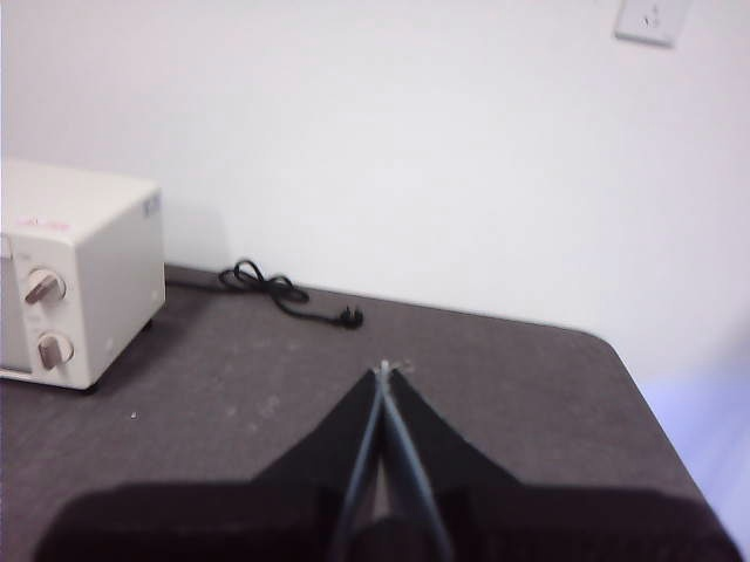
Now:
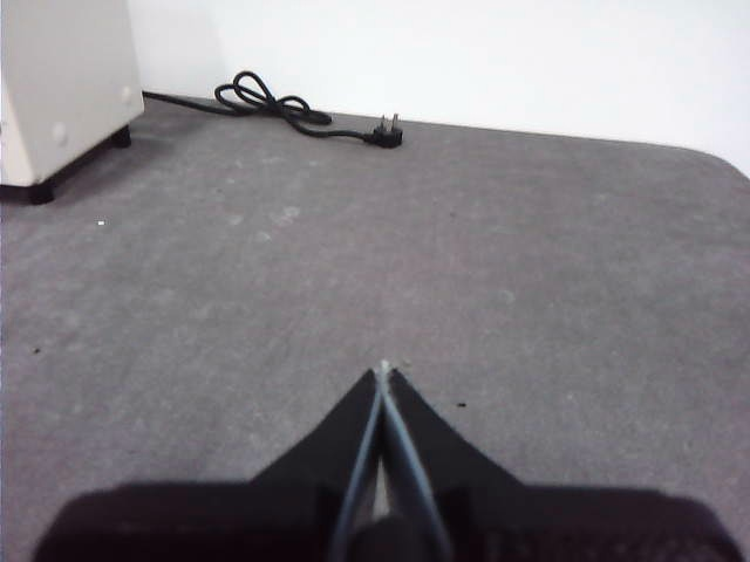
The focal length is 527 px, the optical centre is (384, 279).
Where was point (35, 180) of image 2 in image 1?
[91, 384]
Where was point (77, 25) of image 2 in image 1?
[129, 266]
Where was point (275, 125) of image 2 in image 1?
[264, 304]
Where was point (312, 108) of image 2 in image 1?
[294, 284]
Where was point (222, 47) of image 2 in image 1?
[226, 237]
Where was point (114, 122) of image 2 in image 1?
[143, 320]
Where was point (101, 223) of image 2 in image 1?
[133, 415]
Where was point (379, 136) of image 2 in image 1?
[344, 321]
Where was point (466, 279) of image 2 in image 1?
hidden
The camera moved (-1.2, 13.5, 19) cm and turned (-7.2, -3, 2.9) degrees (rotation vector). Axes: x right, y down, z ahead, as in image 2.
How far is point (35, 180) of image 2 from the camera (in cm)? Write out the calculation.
Same point in image 1: (91, 384)
Lens distortion: small
With the camera's turn undone = (91, 384) rotated by (7.2, 3, -2.9) degrees = (135, 328)
Parallax in y = 328 - 180 = 148 px
Pixels from centre = 328 - 279 = 49 px
Depth = (focal length · move down - pixels from centre · move ahead) / parallax = (527 · 13.5 - 49 · 19) / 148 = (7114.5 - 931) / 148 = 6183.5 / 148 = 41.8 cm
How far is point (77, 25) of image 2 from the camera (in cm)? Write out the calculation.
Same point in image 1: (129, 266)
Lens distortion: small
With the camera's turn undone = (129, 266) rotated by (7.2, 3, -2.9) degrees = (158, 212)
Parallax in y = 212 - 25 = 187 px
Pixels from centre = 212 - 279 = -67 px
Depth = (focal length · move down - pixels from centre · move ahead) / parallax = (527 · 13.5 - (-67) · 19) / 187 = (7114.5 - (-1273)) / 187 = 8387.5 / 187 = 44.9 cm
